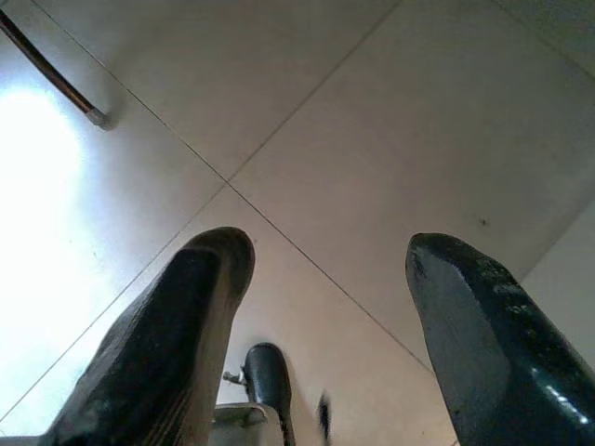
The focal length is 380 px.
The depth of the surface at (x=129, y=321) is 2.4 in.
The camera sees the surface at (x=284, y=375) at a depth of 23.7 in.
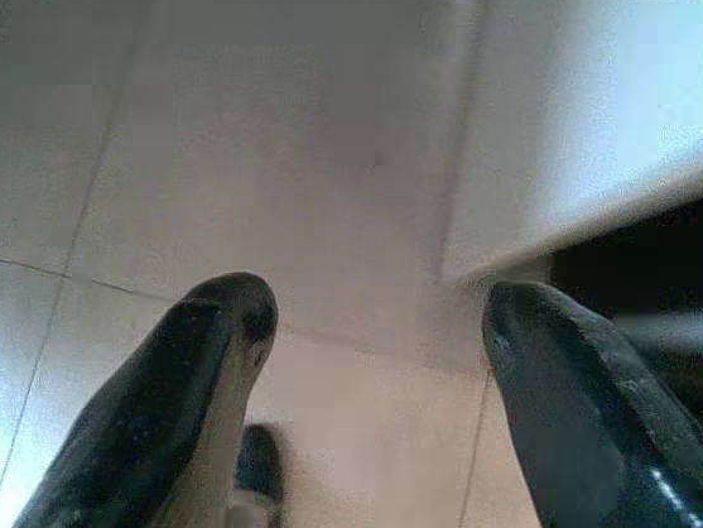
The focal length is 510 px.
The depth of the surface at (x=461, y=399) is 27.2 in.
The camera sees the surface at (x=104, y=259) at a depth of 26.9 in.
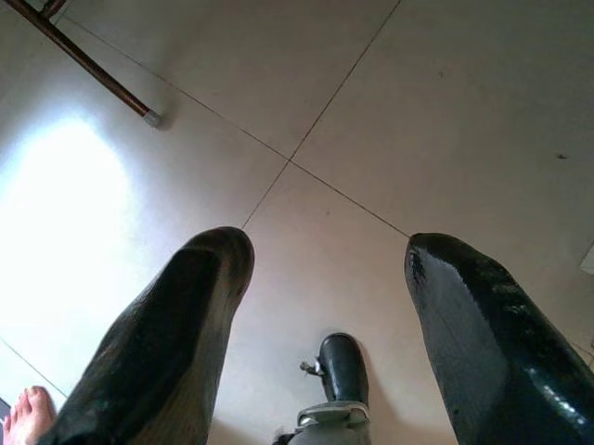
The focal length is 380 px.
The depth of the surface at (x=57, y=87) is 31.3 in.
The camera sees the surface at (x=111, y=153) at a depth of 29.0 in.
